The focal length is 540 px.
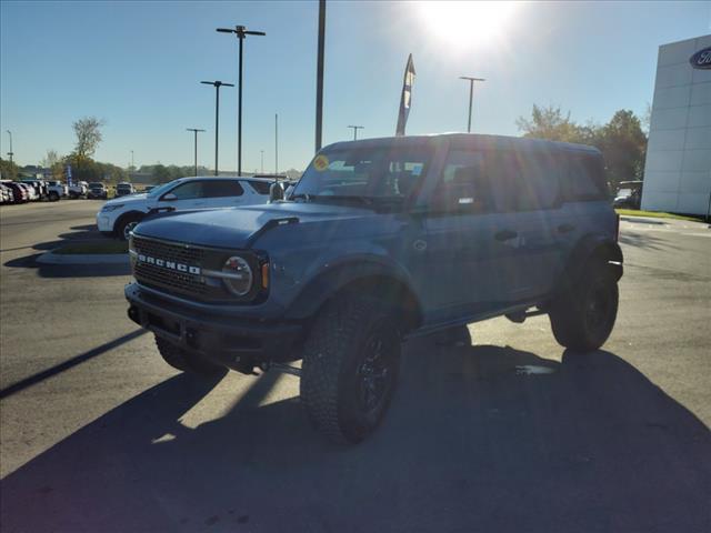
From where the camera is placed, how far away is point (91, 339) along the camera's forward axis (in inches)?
224

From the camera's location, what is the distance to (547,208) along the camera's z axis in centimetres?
496

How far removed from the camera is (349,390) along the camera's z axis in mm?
3285

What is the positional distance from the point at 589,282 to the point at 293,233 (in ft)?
11.1

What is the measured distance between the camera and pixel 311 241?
325cm

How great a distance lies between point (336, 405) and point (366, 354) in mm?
402

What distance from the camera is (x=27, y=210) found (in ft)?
99.7

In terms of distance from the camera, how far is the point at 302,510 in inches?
111

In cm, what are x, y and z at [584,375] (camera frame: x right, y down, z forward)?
(207, 99, 484)

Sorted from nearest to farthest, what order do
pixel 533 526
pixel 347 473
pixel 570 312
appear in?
pixel 533 526, pixel 347 473, pixel 570 312

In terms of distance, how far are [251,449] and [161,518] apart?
78 centimetres

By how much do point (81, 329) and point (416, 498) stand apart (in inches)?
183

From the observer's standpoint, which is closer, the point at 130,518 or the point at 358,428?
the point at 130,518

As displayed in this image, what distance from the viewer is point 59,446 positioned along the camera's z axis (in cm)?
346

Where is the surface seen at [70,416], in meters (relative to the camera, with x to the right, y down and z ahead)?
(-2.05, 1.08, 3.86)

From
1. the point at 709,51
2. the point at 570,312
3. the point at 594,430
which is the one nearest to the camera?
the point at 594,430

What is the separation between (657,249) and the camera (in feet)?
48.5

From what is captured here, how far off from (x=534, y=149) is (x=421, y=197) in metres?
1.63

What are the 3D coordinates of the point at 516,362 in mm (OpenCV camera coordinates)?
(1556, 931, 5215)

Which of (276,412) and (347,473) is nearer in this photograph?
(347,473)

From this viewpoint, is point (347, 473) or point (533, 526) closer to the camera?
point (533, 526)

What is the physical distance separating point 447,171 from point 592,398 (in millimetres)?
2170

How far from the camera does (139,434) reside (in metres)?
3.64
